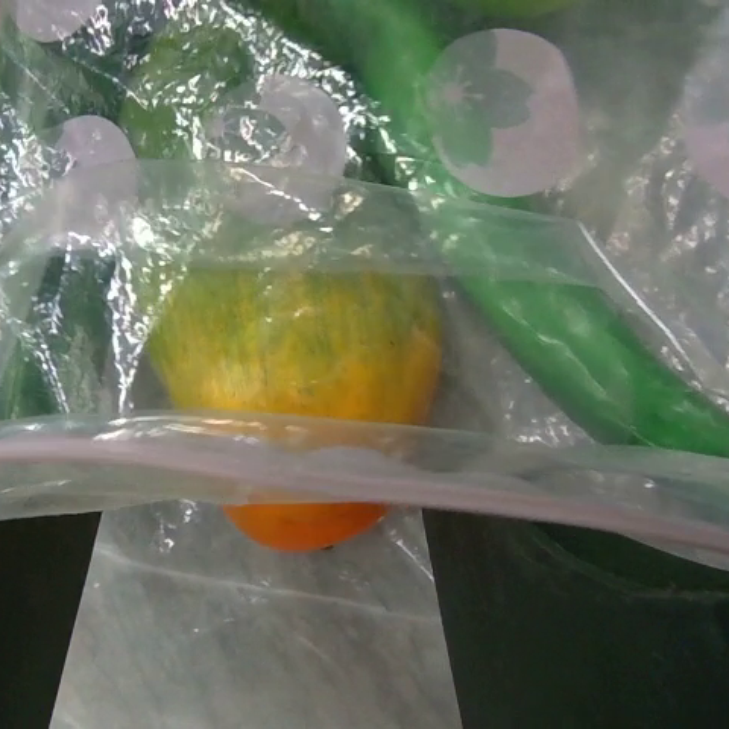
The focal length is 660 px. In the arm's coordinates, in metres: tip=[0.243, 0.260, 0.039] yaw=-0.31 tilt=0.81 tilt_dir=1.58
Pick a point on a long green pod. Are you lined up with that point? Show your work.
Long green pod: pixel (539, 334)
Where the gripper would land if it went straight down: (258, 444)
Error right in the image ≈ 0.059 m
Error up in the image ≈ 0.024 m
Image right, in the arm's axes = (cos(yaw), sin(yaw)) = (cos(-0.31), sin(-0.31)) = (0.952, -0.305)
Image up, in the arm's axes = (-sin(yaw), cos(yaw)) = (0.305, 0.952)
Move = error right × image right + error up × image up = 0.059 × (0.952, -0.305) + 0.024 × (0.305, 0.952) = (0.063, 0.005) m
New position = tip + move = (0.243, 0.260) + (0.063, 0.005) = (0.306, 0.265) m
Length of the move = √(0.063² + 0.005²) = 0.063 m
Lined up (within 0.02 m)? 0.063 ≥ 0.02, so no
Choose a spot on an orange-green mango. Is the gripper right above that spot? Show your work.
Orange-green mango: pixel (296, 357)
Where the gripper would land if it went straight down: (258, 444)
Error right in the image ≈ 0.012 m
Error up in the image ≈ 0.021 m
Image right, in the arm's axes = (cos(yaw), sin(yaw)) = (cos(-0.31), sin(-0.31)) = (0.952, -0.305)
Image up, in the arm's axes = (-sin(yaw), cos(yaw)) = (0.305, 0.952)
Move = error right × image right + error up × image up = 0.012 × (0.952, -0.305) + 0.021 × (0.305, 0.952) = (0.018, 0.016) m
New position = tip + move = (0.243, 0.260) + (0.018, 0.016) = (0.261, 0.276) m
Length of the move = √(0.018² + 0.016²) = 0.024 m
Lined up (within 0.02 m)? 0.024 ≥ 0.02, so no
